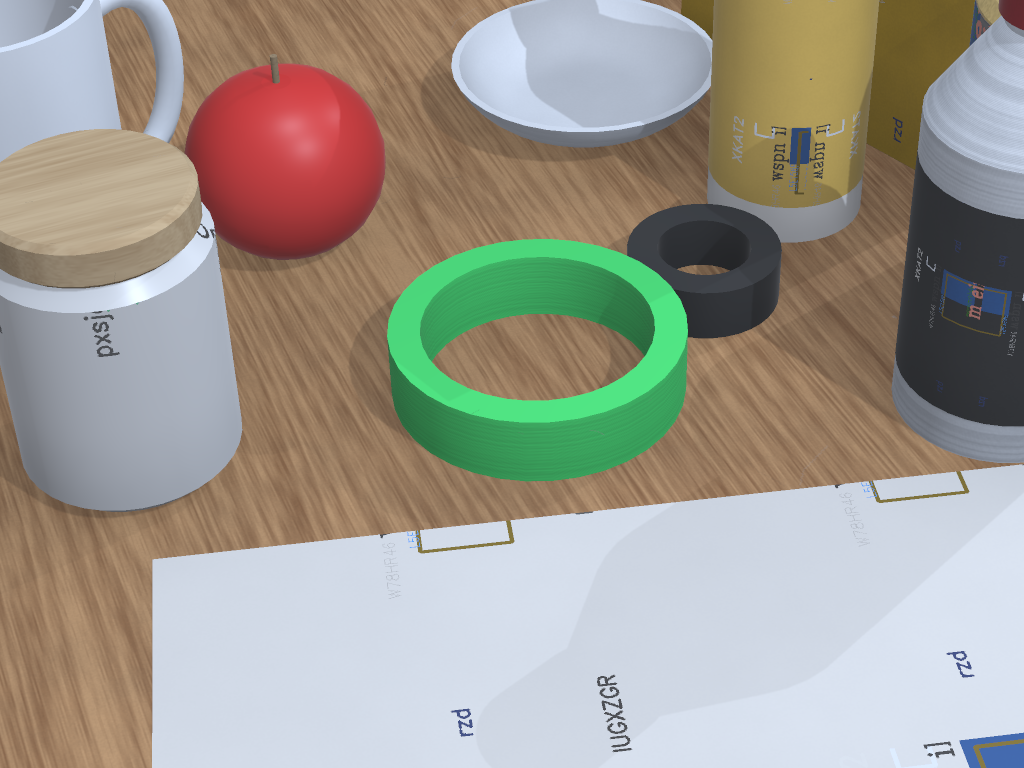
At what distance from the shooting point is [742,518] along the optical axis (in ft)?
2.124

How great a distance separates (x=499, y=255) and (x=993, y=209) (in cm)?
17.9

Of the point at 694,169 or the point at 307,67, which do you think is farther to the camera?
the point at 694,169

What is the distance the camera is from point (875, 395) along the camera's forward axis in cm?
69.2

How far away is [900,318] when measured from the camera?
2.203 feet

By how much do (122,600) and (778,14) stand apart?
286 mm

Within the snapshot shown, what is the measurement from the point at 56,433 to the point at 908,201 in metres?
0.326

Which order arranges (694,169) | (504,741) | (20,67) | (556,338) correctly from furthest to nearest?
1. (694,169)
2. (556,338)
3. (20,67)
4. (504,741)

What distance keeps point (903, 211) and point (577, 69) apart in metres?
0.152

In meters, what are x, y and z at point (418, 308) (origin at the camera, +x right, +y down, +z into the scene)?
(-0.031, -0.025, 0.695)

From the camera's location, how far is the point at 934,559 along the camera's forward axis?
0.631 metres

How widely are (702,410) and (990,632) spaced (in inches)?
4.99

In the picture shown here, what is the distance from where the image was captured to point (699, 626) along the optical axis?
61.3cm

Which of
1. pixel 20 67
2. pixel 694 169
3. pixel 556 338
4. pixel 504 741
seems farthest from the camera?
pixel 694 169

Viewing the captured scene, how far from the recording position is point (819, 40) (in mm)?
707

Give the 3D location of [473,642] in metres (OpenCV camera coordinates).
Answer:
(-0.011, 0.074, 0.610)

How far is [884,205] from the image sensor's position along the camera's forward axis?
775 mm

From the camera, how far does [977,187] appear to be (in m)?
0.608

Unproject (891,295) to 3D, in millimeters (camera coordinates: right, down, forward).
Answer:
(131, -31, 733)

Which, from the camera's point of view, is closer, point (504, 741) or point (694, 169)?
point (504, 741)

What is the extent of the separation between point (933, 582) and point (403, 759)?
0.166 m

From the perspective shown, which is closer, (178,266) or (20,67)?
(178,266)

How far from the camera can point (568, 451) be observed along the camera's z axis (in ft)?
2.156
